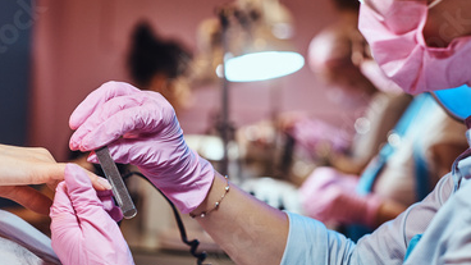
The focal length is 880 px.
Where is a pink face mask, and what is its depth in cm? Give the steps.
Position in the image: (379, 77)
Edge pixels: (361, 62), (397, 94)
Apparent size = √((397 - 361)² + (94 - 62)²) = 48 px
Actual size ≈ 10.5 cm
Depth = focal length × actual size / apparent size = 880 × 10.5 / 48 = 192.5 cm
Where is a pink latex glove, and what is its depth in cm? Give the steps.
Position in the image: (142, 140)
Edge pixels: (86, 97), (207, 190)
Apparent size = √((207 - 86)² + (190 - 97)²) = 153 px
Actual size ≈ 17.7 cm
Depth = focal length × actual size / apparent size = 880 × 17.7 / 153 = 101.8 cm
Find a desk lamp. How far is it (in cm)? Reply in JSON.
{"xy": [255, 45], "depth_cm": 161.4}
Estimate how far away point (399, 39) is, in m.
0.99
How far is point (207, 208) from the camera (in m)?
1.07
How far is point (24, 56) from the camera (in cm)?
254.3
